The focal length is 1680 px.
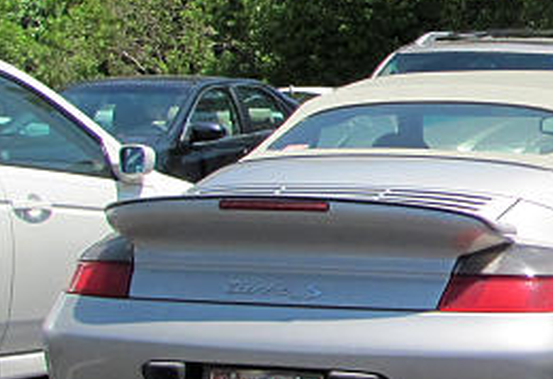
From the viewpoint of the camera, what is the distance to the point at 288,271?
200 inches

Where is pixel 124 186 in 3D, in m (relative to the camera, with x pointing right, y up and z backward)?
(-0.72, 0.02, -8.07)

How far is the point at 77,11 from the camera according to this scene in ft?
89.3

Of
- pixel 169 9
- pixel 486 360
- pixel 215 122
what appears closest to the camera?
pixel 486 360

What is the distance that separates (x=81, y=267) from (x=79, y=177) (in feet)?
7.77

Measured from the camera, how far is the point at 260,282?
509 cm

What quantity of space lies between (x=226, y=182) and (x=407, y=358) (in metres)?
1.20

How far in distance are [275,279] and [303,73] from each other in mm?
21991

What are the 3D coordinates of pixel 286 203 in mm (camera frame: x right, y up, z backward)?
(29, -42, -5057)

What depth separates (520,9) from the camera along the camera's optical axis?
79.5 feet

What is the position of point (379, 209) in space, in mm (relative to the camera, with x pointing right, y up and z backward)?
(302, -59, -4921)

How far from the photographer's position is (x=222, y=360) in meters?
5.01

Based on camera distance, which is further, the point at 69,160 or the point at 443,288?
the point at 69,160

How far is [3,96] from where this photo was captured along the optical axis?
770cm

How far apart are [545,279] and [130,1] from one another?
23154 millimetres

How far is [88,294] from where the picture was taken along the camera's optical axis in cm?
543

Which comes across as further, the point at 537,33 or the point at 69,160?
the point at 537,33

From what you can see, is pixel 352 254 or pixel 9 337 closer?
pixel 352 254

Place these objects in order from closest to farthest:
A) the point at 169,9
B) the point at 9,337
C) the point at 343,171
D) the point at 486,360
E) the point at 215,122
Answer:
the point at 486,360 < the point at 343,171 < the point at 9,337 < the point at 215,122 < the point at 169,9

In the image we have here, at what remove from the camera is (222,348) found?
500 cm

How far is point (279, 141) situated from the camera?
632 cm

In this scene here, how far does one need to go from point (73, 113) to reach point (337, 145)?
2.16 m

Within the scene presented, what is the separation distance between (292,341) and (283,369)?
88mm
